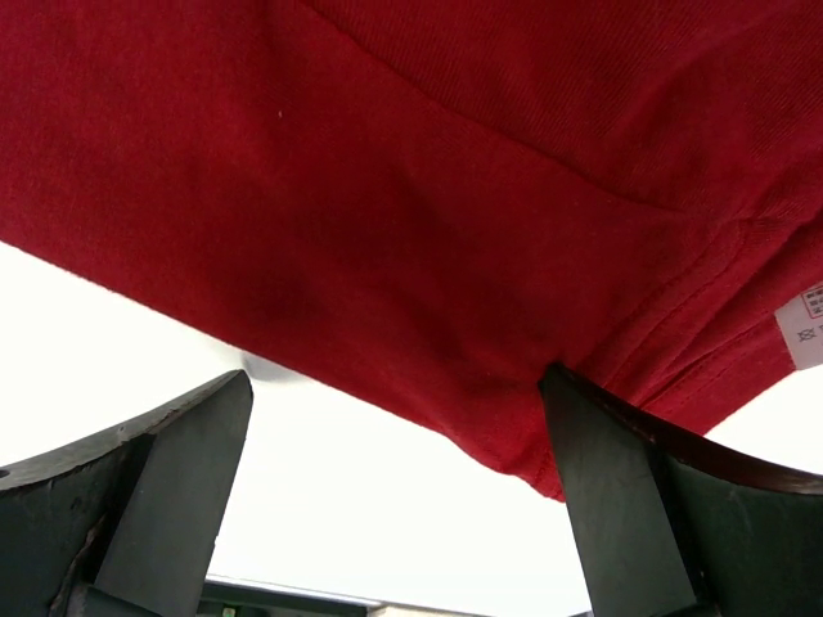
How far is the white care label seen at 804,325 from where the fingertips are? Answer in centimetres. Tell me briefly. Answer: Estimated at 10.7 cm.
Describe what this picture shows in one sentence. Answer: A red piece of fabric with seams and a white tag lies on a white surface, with the two dark fingers of a gripper at the bottom of the view.
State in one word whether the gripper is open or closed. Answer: Open
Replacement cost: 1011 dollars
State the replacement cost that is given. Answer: The replacement cost is 1011 dollars.
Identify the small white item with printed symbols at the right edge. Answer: A care label
